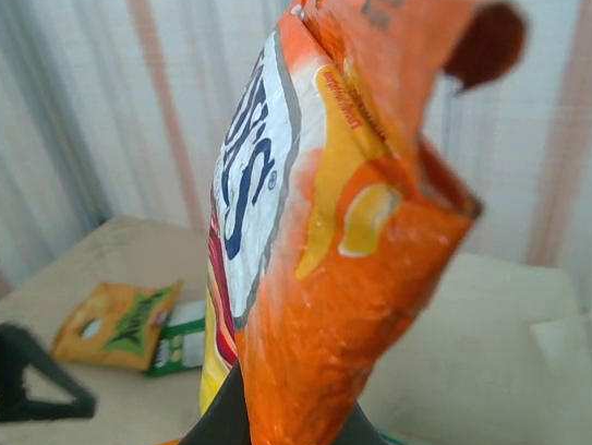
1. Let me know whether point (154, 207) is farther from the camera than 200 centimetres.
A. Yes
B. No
B
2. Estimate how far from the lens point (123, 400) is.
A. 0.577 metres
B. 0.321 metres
A
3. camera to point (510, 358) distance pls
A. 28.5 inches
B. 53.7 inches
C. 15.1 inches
C
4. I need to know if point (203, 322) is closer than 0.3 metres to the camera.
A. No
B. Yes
A
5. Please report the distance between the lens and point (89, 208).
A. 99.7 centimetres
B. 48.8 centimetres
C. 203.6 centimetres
A
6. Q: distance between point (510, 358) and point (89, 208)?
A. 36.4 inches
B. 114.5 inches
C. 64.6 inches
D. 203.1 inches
A
